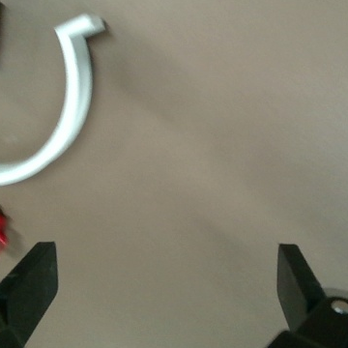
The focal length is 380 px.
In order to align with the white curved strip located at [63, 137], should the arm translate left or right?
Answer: Left for the white curved strip located at [63, 137].
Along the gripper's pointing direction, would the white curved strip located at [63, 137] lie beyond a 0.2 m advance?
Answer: no
